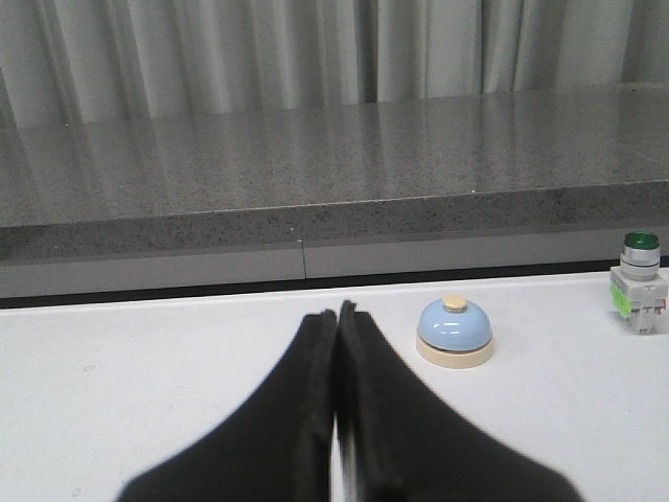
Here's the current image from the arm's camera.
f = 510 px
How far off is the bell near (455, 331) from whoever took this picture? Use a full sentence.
Relative to the camera, the bell near (455, 331) sits at a depth of 16.1 inches.
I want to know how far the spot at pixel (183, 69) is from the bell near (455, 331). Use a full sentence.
A string stretched from the spot at pixel (183, 69) to the bell near (455, 331) would measure 37.0 inches.
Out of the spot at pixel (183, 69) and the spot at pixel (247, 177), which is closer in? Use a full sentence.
Depth-wise, of the spot at pixel (183, 69) and the spot at pixel (247, 177), the nearer is the spot at pixel (247, 177).
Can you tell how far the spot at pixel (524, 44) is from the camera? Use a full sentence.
Looking through the camera, the spot at pixel (524, 44) is about 41.4 inches away.
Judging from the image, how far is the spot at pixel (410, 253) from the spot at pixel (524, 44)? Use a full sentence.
The estimated distance from the spot at pixel (524, 44) to the spot at pixel (410, 253) is 28.2 inches.
